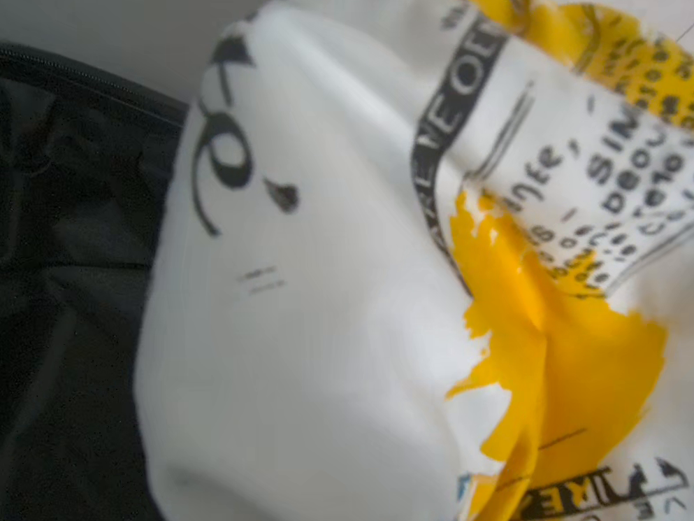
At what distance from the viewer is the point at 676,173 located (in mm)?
61

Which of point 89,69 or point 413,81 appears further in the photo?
point 89,69

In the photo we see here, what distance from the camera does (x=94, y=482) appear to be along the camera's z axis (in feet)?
0.962

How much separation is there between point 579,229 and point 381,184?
0.030 metres

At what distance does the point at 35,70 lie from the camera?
0.297 m

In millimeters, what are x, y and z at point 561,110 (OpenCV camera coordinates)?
(28, -18, 60)

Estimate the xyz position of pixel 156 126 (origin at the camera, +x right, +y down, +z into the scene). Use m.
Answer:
(-0.116, -0.076, 0.315)

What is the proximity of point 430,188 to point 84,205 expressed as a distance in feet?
1.103

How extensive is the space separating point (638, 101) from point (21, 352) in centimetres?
35.7

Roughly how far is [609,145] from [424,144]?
2.5cm

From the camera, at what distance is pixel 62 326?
1.073 feet

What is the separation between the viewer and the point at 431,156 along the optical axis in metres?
0.063

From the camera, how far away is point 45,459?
291mm

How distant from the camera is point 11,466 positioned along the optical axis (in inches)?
11.19

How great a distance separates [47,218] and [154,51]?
124mm

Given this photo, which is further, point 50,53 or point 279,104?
point 50,53

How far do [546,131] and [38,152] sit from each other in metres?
0.337

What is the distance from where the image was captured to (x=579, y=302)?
2.91 inches

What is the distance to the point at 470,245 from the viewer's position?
0.222ft

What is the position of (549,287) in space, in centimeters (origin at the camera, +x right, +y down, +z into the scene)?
(3.3, 0.4, 7.4)
